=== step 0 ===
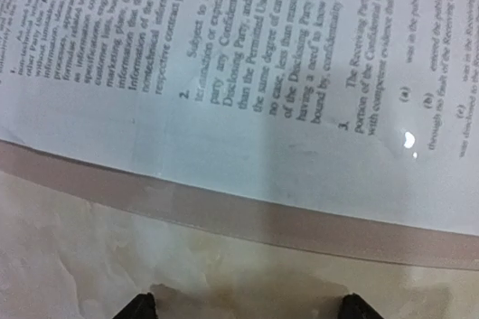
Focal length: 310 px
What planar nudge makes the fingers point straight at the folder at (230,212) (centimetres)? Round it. 1 to the left; 3 up
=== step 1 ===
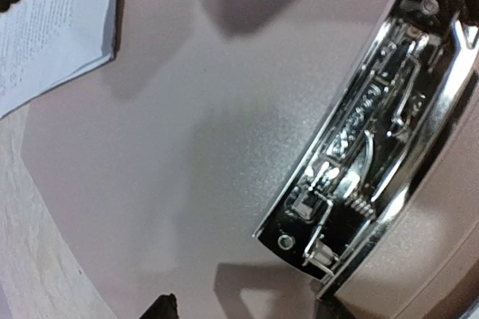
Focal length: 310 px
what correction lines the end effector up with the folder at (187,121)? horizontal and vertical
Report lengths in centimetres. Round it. 2 to the left; 5 up
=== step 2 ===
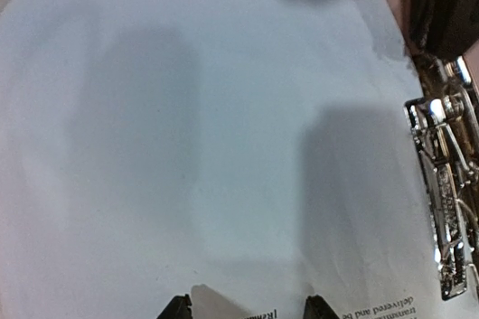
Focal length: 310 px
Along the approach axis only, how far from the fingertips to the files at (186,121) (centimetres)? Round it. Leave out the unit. 4
